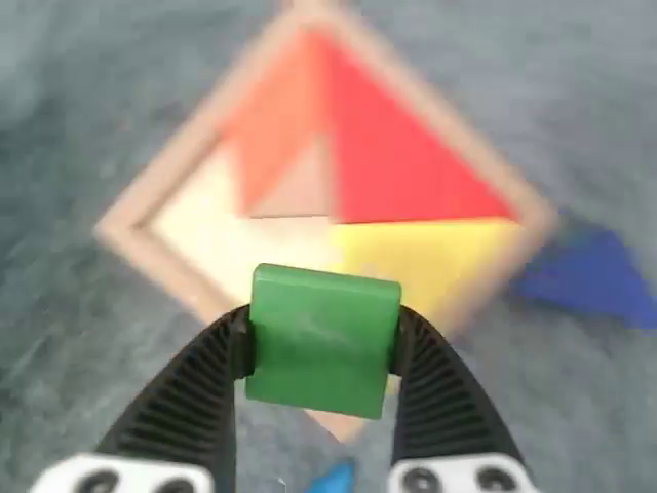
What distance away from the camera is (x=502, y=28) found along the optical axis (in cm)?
17.8

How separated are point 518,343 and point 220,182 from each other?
5.28 inches

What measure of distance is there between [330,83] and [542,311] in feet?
0.401

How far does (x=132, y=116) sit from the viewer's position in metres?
0.173

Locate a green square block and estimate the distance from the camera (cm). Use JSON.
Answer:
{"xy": [323, 359], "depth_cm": 11.7}

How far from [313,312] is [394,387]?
0.292 ft

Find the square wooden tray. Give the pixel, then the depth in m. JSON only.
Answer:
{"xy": [128, 229], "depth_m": 0.167}

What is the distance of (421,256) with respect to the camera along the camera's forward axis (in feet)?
0.572

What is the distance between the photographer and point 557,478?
0.639ft

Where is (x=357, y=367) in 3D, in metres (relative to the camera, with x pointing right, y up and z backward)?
(0.009, -0.031, -0.116)

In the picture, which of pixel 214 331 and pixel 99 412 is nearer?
pixel 214 331

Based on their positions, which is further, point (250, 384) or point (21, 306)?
point (21, 306)

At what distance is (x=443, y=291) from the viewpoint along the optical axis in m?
0.176

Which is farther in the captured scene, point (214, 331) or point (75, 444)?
point (75, 444)

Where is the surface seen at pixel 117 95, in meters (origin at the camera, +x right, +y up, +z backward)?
(-0.076, 0.054, -0.173)

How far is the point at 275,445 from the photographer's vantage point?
18.7 centimetres

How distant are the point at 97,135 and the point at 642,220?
0.214m

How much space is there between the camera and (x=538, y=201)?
175mm

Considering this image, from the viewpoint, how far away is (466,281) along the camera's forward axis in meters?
0.176
